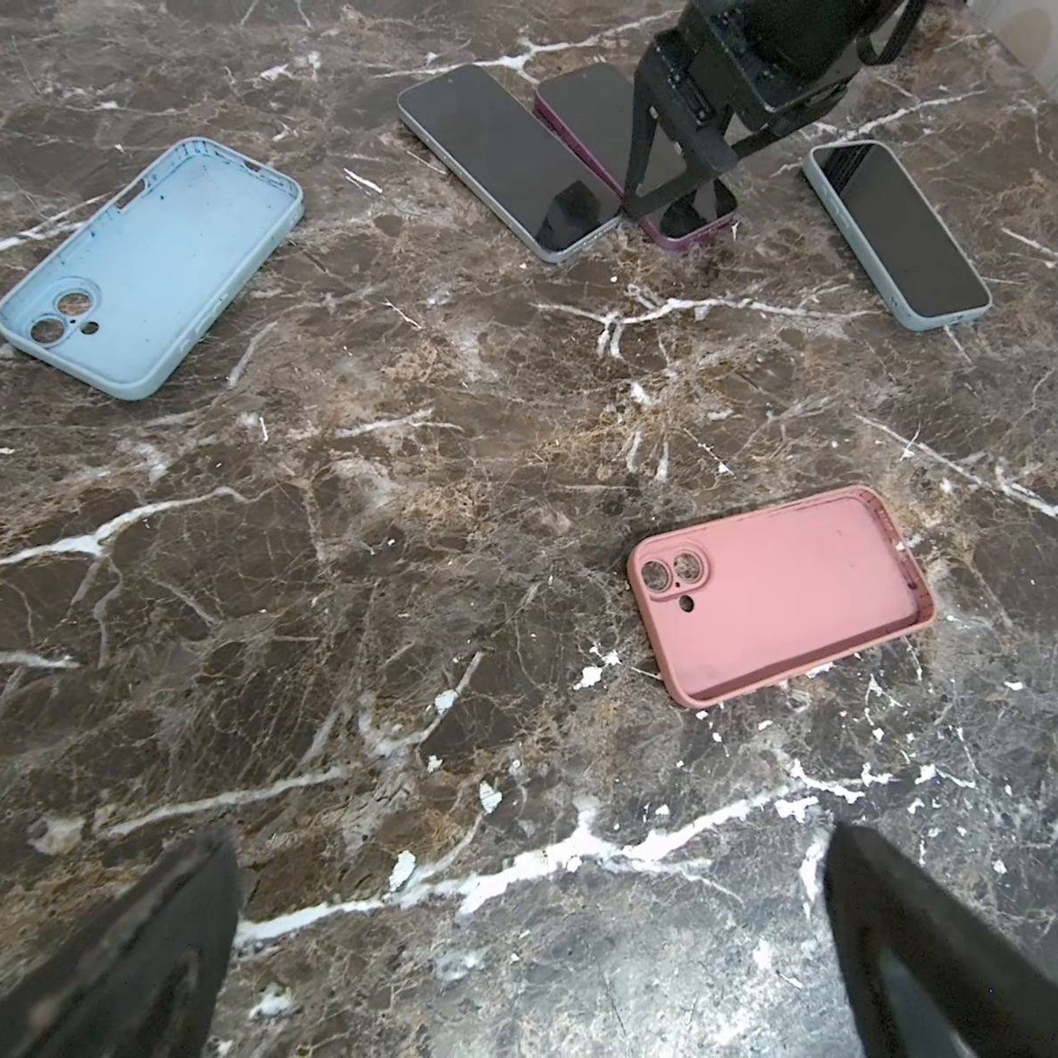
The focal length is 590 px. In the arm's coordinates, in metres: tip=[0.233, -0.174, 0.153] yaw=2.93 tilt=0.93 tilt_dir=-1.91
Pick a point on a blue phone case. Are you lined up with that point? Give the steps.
Blue phone case: at (860, 244)
Going straight down, the gripper lands at: (460, 856)
Offset right in the image ≈ 0.250 m
Offset up in the image ≈ 0.335 m
Image right, in the arm's axes = (cos(yaw), sin(yaw)) = (cos(2.93), sin(2.93)) = (-0.978, 0.210)
Image up, in the arm's axes = (-sin(yaw), cos(yaw)) = (-0.210, -0.978)
Move = offset right × image right + offset up × image up = 0.250 × (-0.978, 0.210) + 0.335 × (-0.210, -0.978) = (-0.315, -0.275) m
Target = tip + move = (0.233, -0.174) + (-0.315, -0.275) = (-0.082, -0.449) m
Length of the move = √((-0.315)² + (-0.275)²) = 0.418 m
Lined up (within 0.02 m)? 0.418 ≥ 0.02, so no
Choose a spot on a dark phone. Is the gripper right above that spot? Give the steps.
Dark phone: at (536, 185)
Going straight down, the gripper lands at: (460, 856)
Offset right in the image ≈ 0.031 m
Offset up in the image ≈ 0.340 m
Image right, in the arm's axes = (cos(yaw), sin(yaw)) = (cos(2.93), sin(2.93)) = (-0.978, 0.210)
Image up, in the arm's axes = (-sin(yaw), cos(yaw)) = (-0.210, -0.978)
Move = offset right × image right + offset up × image up = 0.031 × (-0.978, 0.210) + 0.340 × (-0.210, -0.978) = (-0.102, -0.326) m
Target = tip + move = (0.233, -0.174) + (-0.102, -0.326) = (0.131, -0.500) m
Length of the move = √((-0.102)² + (-0.326)²) = 0.342 m
Lined up (within 0.02 m)? 0.342 ≥ 0.02, so no
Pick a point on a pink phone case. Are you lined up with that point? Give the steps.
Pink phone case: at (765, 592)
Going straight down, the gripper lands at: (460, 856)
Offset right in the image ≈ 0.143 m
Offset up in the image ≈ 0.104 m
Image right, in the arm's axes = (cos(yaw), sin(yaw)) = (cos(2.93), sin(2.93)) = (-0.978, 0.210)
Image up, in the arm's axes = (-sin(yaw), cos(yaw)) = (-0.210, -0.978)
Move = offset right × image right + offset up × image up = 0.143 × (-0.978, 0.210) + 0.104 × (-0.210, -0.978) = (-0.162, -0.072) m
Target = tip + move = (0.233, -0.174) + (-0.162, -0.072) = (0.071, -0.246) m
Length of the move = √((-0.162)² + (-0.072)²) = 0.177 m
Lined up (within 0.02 m)? 0.177 ≥ 0.02, so no
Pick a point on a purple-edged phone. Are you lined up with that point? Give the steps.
Purple-edged phone: at (583, 100)
Going straight down, the gripper lands at: (460, 856)
Offset right in the image ≈ 0.064 m
Offset up in the image ≈ 0.425 m
Image right, in the arm's axes = (cos(yaw), sin(yaw)) = (cos(2.93), sin(2.93)) = (-0.978, 0.210)
Image up, in the arm's axes = (-sin(yaw), cos(yaw)) = (-0.210, -0.978)
Move = offset right × image right + offset up × image up = 0.064 × (-0.978, 0.210) + 0.425 × (-0.210, -0.978) = (-0.152, -0.402) m
Target = tip + move = (0.233, -0.174) + (-0.152, -0.402) = (0.081, -0.576) m
Length of the move = √((-0.152)² + (-0.402)²) = 0.430 m
Lined up (within 0.02 m)? 0.430 ≥ 0.02, so no
